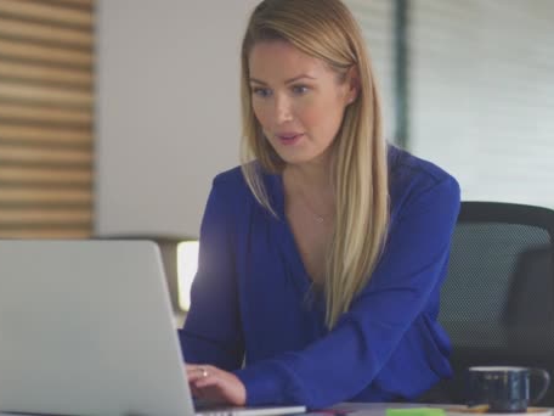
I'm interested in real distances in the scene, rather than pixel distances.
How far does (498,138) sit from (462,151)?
0.77 feet

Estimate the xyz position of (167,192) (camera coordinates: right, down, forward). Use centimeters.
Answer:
(-42, -6, 821)

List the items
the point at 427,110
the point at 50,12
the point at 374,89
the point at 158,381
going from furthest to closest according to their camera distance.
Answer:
the point at 427,110
the point at 50,12
the point at 374,89
the point at 158,381

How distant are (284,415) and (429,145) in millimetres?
6783

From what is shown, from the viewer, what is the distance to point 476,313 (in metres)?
3.72

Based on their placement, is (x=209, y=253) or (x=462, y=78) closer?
(x=209, y=253)

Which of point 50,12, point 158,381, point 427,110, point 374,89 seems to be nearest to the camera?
point 158,381

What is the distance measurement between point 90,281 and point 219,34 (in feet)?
19.1

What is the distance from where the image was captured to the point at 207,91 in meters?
8.30

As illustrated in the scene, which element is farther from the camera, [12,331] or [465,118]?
[465,118]

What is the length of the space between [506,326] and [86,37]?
4607mm

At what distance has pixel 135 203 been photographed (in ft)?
26.8

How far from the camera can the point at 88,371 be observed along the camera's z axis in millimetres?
2692

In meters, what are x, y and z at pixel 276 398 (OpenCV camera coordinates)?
(0.00, 0.26, 2.92)

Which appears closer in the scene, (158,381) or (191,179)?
(158,381)

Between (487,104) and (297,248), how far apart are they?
245 inches

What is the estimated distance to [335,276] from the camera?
11.4ft

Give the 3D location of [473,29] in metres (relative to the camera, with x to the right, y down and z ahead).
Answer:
(0.88, -0.80, 9.82)

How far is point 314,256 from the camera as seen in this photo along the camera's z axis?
367cm

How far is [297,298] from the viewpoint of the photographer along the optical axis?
11.8ft

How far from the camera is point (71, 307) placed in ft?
8.69

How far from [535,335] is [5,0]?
4.42m

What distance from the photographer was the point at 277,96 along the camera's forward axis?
348cm
